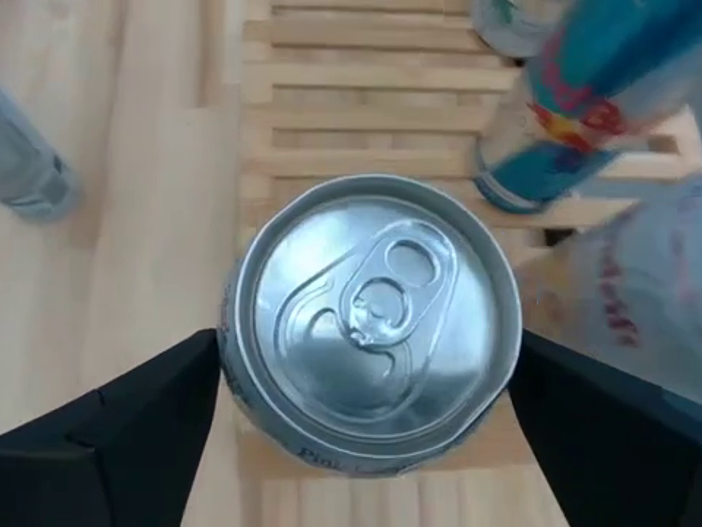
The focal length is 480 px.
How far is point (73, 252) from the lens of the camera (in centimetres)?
36.9

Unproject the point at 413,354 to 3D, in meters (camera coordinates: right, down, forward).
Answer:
(0.012, 0.018, 0.096)

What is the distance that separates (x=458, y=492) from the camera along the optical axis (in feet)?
1.187

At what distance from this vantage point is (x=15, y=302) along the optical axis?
1.149ft

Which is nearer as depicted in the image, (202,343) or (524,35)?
(202,343)

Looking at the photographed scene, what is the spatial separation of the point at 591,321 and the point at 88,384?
34.1 cm

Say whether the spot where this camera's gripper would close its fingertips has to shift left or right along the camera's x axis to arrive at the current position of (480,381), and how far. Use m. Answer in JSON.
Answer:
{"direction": "right", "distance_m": 0.022}

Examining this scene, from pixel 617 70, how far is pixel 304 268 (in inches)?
4.86

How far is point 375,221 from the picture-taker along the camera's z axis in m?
0.103

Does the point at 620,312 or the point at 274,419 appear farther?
the point at 620,312

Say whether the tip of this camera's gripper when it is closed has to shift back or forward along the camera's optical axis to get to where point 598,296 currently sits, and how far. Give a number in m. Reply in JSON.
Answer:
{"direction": "forward", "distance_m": 0.031}

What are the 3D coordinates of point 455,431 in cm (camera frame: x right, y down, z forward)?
(2.0, 3.2, 9.3)

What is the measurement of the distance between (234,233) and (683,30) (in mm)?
326

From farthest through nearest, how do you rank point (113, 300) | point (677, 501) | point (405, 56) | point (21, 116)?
point (113, 300) > point (21, 116) > point (405, 56) > point (677, 501)

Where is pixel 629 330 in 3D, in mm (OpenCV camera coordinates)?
(74, 18, 130)

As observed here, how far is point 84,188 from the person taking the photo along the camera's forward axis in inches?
15.23

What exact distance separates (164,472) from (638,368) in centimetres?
12.2

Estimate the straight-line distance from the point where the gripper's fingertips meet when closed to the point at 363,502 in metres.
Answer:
0.287

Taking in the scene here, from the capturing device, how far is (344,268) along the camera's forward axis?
0.099 m

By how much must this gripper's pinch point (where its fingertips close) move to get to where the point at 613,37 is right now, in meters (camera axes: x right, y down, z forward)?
(0.076, -0.087, 0.039)

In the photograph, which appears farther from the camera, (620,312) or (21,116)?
(21,116)

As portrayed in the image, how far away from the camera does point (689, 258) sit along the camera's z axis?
11.6 centimetres

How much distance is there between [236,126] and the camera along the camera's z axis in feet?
1.404

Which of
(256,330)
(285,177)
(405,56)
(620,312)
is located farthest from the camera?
(405,56)

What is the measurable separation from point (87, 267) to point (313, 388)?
13.47 inches

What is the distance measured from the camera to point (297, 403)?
9.3 cm

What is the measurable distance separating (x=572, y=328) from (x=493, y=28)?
0.185 metres
